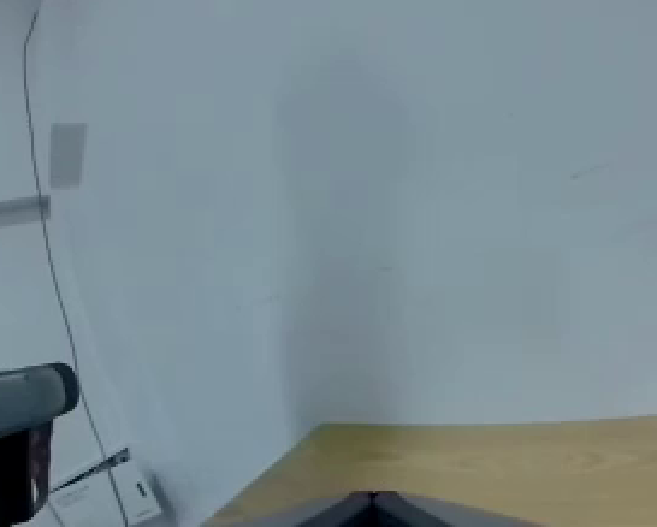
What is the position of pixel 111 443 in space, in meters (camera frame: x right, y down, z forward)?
(-0.714, 0.554, 1.008)

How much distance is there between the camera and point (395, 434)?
1.640 feet

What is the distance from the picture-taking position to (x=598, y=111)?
0.31 metres

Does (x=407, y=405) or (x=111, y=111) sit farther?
(x=111, y=111)

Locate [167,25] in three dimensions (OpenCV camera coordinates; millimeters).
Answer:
(-345, -506, 694)

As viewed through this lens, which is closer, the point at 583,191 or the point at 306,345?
the point at 583,191

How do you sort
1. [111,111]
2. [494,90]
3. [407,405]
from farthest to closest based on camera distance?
[111,111] → [407,405] → [494,90]

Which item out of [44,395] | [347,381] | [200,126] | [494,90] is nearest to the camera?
[44,395]

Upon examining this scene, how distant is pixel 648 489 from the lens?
0.691 feet

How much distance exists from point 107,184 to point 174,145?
362mm

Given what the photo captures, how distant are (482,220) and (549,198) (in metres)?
0.08

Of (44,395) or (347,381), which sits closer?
(44,395)

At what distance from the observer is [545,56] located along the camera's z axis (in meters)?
0.33

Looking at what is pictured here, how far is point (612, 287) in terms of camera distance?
12.74 inches

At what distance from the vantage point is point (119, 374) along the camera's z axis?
1060 mm

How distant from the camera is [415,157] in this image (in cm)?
44.3

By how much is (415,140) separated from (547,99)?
0.16 meters

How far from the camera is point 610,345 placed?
1.082ft

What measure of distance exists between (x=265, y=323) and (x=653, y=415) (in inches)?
24.27

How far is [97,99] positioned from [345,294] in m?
0.93

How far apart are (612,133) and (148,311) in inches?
40.15

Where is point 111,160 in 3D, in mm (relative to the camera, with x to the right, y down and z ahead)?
(-574, -283, 909)

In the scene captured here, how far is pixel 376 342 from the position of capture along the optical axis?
0.53 metres
